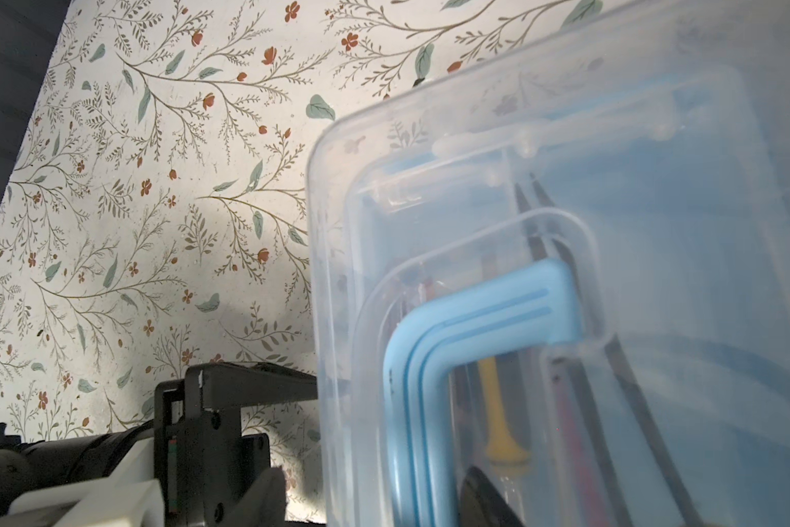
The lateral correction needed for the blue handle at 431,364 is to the right.
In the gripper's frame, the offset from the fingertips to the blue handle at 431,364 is 17 mm right, 27 mm up and 16 mm forward.
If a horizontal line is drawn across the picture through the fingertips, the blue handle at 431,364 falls above it.
